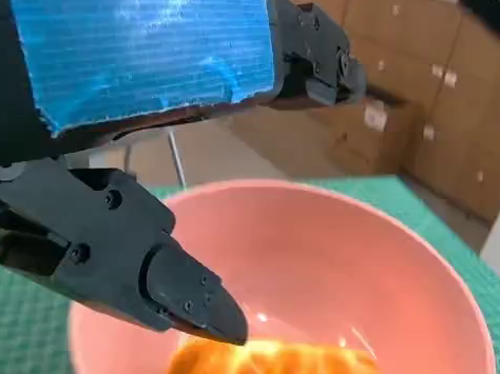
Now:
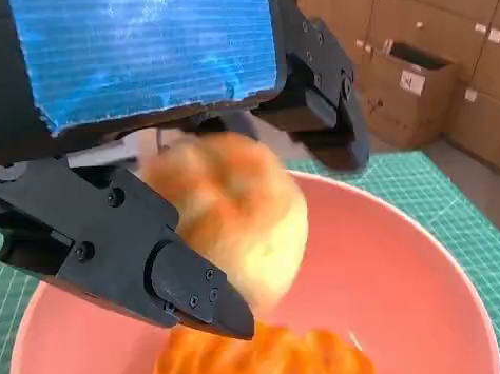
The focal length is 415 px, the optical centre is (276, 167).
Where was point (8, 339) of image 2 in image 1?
[17, 344]
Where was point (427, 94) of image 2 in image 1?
[389, 130]
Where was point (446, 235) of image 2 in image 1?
hidden
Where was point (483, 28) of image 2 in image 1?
[440, 71]
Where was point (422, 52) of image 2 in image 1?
[384, 91]
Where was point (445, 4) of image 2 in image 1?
[405, 48]
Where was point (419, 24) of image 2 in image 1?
[381, 65]
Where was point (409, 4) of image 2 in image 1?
[372, 46]
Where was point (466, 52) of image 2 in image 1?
[424, 92]
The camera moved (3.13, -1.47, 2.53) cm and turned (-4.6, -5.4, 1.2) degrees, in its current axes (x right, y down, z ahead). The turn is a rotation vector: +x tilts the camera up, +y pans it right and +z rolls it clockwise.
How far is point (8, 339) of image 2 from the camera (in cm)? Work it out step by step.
Match in image 1: (17, 344)
Lens distortion: small
Corrected for the turn = (17, 344) rotated by (4.6, 5.4, -1.2) degrees = (78, 303)
Parallax in x = 78 - 8 = 70 px
Pixels from centre = 78 - 276 = -198 px
Depth = (focal length · move right - pixels from centre · move ahead) / parallax = (415 · 3.13 - (-198) · 2.53) / 70 = (1298.95 - (-500.94)) / 70 = 1799.89 / 70 = 25.7 cm
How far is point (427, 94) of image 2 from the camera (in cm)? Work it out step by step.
Match in image 1: (389, 130)
Lens distortion: small
Corrected for the turn = (389, 130) rotated by (4.6, 5.4, -1.2) degrees = (433, 91)
Parallax in x = 433 - 427 = 6 px, too small to triangulate
Depth by eye ≈ 168.1 cm
